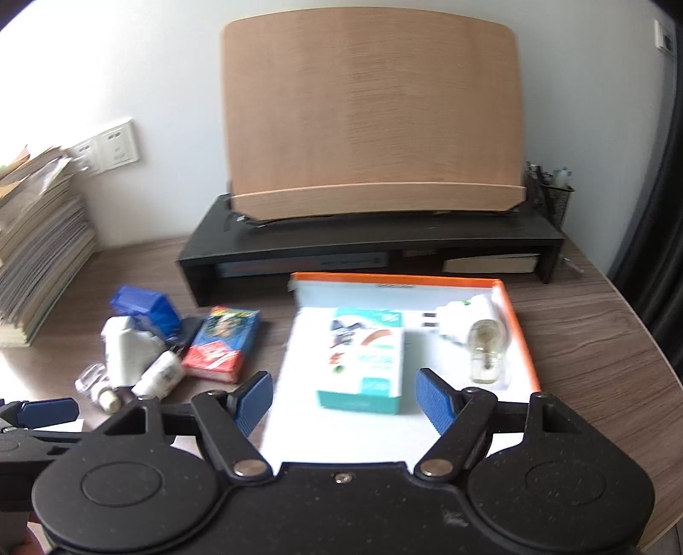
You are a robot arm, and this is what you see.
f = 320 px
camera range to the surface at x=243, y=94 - 31 cm
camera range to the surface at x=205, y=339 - 32 cm
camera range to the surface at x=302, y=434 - 25 cm
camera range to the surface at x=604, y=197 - 52 cm
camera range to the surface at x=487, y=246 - 37 cm
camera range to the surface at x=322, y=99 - 32 cm
